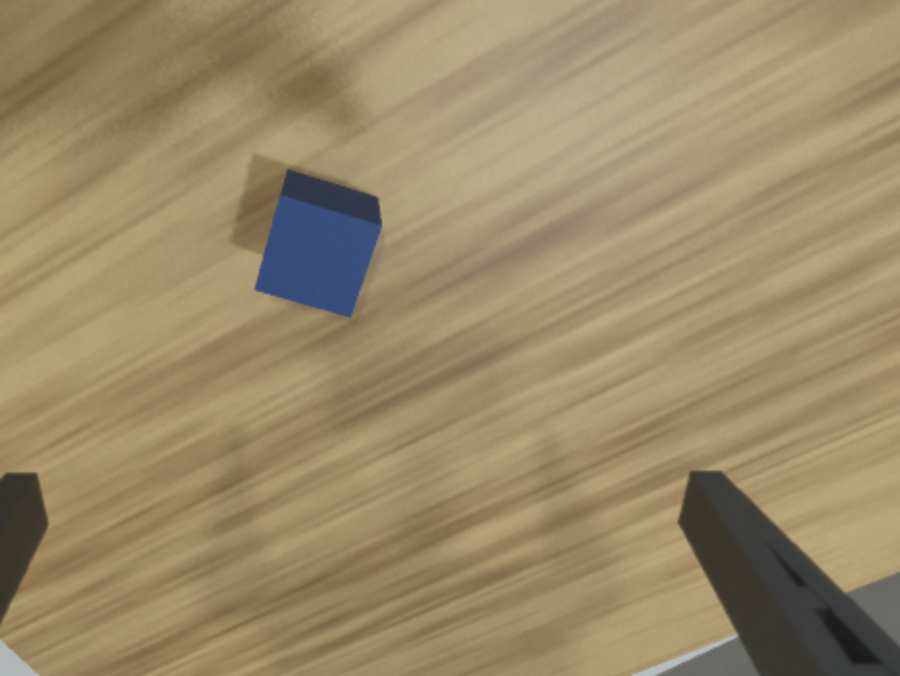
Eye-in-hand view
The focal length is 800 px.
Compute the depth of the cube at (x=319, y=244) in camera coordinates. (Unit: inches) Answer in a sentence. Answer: The depth at the cube at (x=319, y=244) is 7.9 in.
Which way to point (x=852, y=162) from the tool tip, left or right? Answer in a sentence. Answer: Point (x=852, y=162) is positioned to the gripper's right.
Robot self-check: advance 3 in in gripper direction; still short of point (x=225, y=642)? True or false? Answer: true
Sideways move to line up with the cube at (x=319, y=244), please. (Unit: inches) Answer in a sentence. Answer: In the left-right direction, the cube at (x=319, y=244) is displaced from the claw by 0.4 in to the left.
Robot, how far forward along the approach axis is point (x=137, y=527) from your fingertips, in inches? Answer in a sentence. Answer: Depth-wise, along the approach, point (x=137, y=527) lies in front of the fingers by 5.2 in.
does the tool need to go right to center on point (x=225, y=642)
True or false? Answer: false
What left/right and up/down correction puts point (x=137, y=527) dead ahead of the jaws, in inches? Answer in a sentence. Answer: The lateral and vertical move bringing the gripper in line with point (x=137, y=527) is 3.0 in to the left and 4.6 in down.
